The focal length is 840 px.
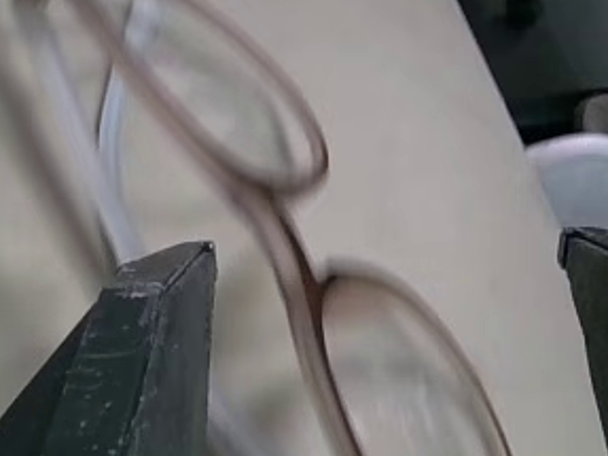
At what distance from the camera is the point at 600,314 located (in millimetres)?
97

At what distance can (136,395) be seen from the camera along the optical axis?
7.0cm

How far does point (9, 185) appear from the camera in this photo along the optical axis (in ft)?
0.395

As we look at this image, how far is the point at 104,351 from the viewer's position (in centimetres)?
7.5

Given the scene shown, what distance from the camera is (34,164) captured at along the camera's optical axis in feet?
0.403

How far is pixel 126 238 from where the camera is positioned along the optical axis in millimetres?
121

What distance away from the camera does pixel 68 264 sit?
0.390 feet

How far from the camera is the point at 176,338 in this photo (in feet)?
0.270

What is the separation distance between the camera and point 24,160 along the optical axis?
12.3cm

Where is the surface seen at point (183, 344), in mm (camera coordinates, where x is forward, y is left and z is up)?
(86, 12, -12)
